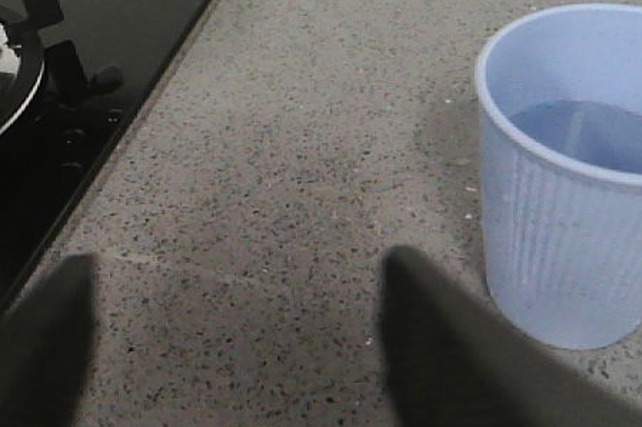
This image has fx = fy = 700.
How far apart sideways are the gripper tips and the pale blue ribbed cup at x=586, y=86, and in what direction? Right by 12 cm.
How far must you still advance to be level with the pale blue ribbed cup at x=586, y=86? 13 cm.
